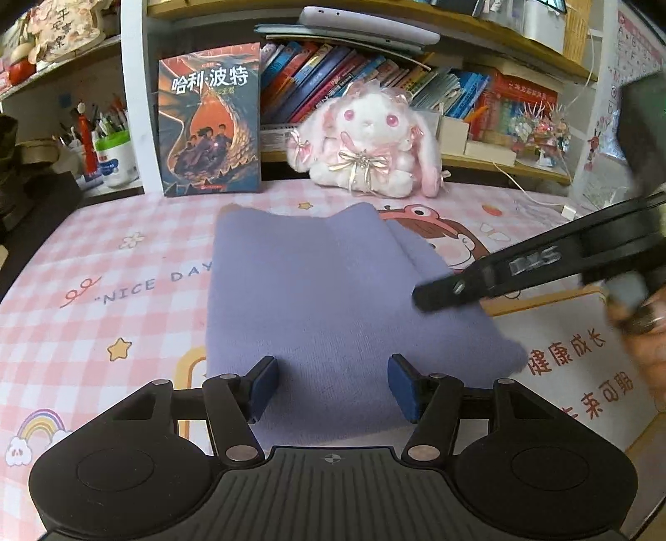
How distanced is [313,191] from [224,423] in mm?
420

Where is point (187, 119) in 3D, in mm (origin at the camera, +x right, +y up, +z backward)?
(-216, 249, -374)

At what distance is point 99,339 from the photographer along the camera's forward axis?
0.726ft

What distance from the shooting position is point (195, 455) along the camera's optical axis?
5.5 cm

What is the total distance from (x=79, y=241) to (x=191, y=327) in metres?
0.29

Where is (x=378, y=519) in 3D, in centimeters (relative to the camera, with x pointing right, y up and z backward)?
(0.8, -3.9, -4.1)

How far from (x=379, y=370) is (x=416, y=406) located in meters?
0.07

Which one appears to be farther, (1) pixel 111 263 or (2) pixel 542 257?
(1) pixel 111 263

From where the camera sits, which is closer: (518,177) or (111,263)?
(111,263)

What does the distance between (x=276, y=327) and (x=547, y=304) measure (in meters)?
0.29

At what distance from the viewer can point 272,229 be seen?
10.52 inches

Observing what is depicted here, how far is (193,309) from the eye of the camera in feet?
0.85

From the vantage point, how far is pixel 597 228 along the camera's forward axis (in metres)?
0.09

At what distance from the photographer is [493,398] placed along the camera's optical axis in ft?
0.27

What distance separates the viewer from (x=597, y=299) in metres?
0.29

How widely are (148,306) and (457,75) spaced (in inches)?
26.38

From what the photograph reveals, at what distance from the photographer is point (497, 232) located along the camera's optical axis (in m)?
0.40

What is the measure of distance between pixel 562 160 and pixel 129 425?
0.85 metres

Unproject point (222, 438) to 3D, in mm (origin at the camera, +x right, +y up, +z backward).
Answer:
(-27, -36, -64)

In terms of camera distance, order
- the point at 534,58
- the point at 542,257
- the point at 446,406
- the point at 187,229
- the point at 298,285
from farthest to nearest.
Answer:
the point at 534,58, the point at 187,229, the point at 298,285, the point at 542,257, the point at 446,406

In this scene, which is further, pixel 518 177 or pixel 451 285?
pixel 518 177

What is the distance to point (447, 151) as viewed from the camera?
53.7cm

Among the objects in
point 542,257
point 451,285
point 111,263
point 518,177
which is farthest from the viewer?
point 518,177
